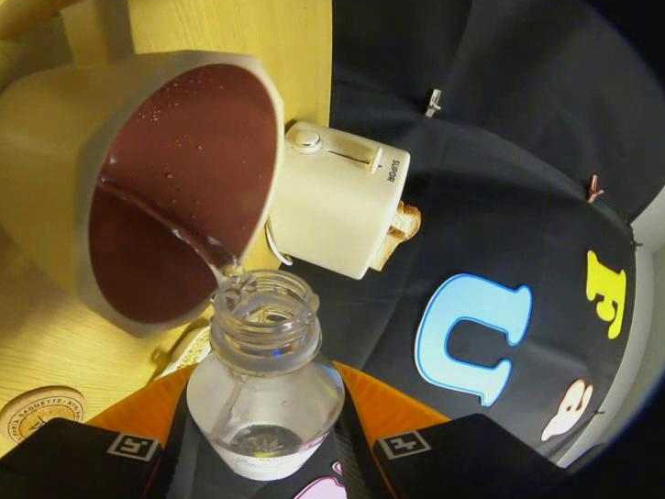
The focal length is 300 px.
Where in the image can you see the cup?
(125, 184)

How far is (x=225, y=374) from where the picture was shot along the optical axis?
0.096 meters

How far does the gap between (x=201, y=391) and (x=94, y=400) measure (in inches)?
8.46

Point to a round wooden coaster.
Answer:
[41, 413]

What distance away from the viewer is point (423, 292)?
645 mm

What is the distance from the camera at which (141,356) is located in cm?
24.7

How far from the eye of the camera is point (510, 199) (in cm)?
83.2

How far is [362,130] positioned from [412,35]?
436 millimetres

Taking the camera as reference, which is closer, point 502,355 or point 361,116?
point 502,355

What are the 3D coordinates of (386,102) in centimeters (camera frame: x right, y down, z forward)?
(21.0, -56.5, 90.4)

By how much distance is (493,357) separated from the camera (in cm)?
58.4

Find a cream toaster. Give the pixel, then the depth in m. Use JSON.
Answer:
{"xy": [338, 197], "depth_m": 0.314}

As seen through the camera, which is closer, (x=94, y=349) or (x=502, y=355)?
(x=94, y=349)

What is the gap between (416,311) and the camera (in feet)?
2.047

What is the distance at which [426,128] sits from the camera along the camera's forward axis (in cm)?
90.4

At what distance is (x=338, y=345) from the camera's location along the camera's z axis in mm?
579

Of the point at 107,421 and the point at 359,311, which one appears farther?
the point at 359,311

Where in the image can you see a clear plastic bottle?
(263,385)

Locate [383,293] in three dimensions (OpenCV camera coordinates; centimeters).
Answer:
(11.3, 10.9, 63.7)

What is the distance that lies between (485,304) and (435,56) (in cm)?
84.5

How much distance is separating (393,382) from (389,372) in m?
0.027
